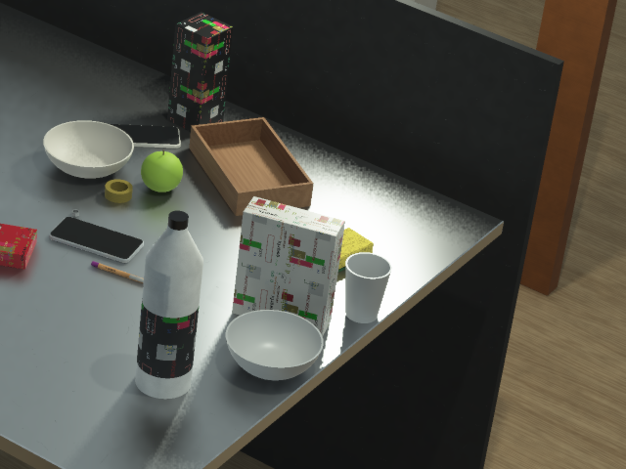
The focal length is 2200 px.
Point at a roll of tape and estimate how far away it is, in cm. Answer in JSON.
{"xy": [120, 194], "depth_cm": 387.0}
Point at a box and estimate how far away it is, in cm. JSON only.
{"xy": [200, 71], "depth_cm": 403.7}
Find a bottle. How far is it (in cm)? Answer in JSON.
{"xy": [169, 312], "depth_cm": 333.2}
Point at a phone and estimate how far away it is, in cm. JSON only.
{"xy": [152, 136], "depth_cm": 406.8}
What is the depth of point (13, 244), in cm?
368.3
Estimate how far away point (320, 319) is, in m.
3.586
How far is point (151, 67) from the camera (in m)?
4.422
